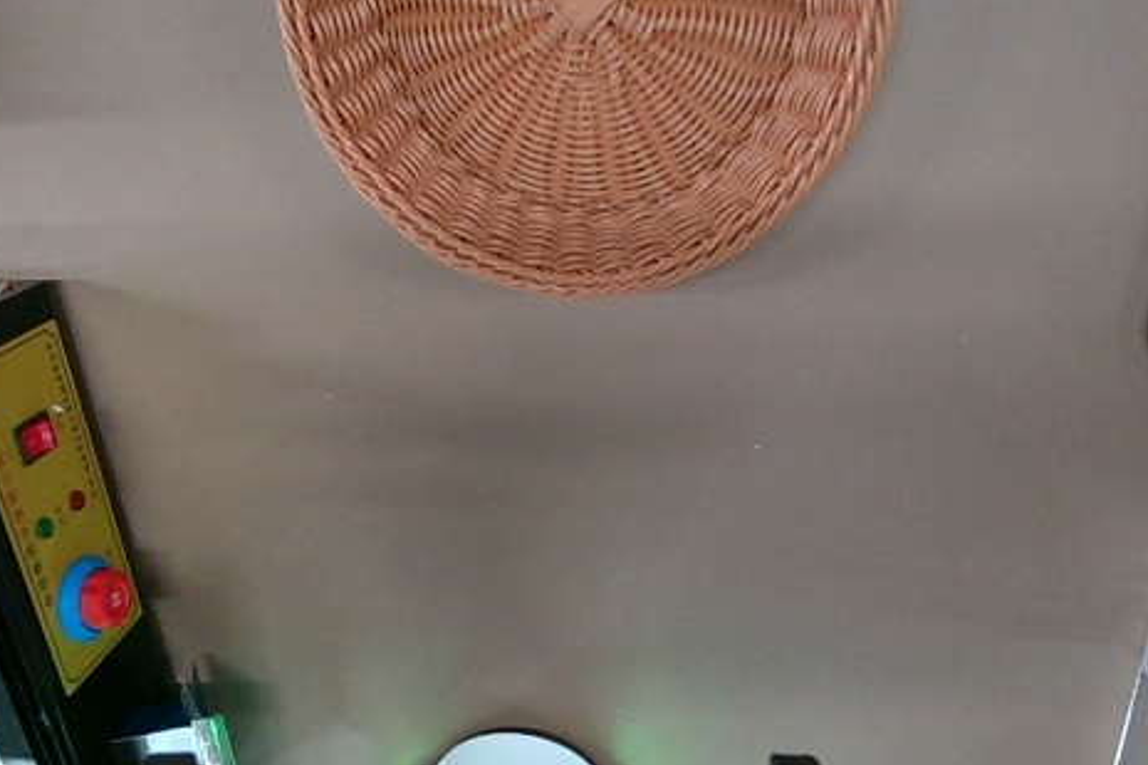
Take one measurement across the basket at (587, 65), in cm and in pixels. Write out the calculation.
Real size ≈ 28.6 cm
Edges: (295, 74), (879, 74)
Apparent size = 879 - 295 = 584 px
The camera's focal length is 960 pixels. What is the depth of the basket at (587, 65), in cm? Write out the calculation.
Depth = focal length * real size / apparent size = 960 * 28.6 / 584 = 47.0 cm
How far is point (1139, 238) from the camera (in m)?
0.51
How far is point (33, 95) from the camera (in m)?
0.56
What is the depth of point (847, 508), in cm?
60.6
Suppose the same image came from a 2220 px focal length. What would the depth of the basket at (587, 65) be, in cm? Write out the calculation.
Depth = focal length * real size / apparent size = 2220 * 28.6 / 584 = 108.7 cm
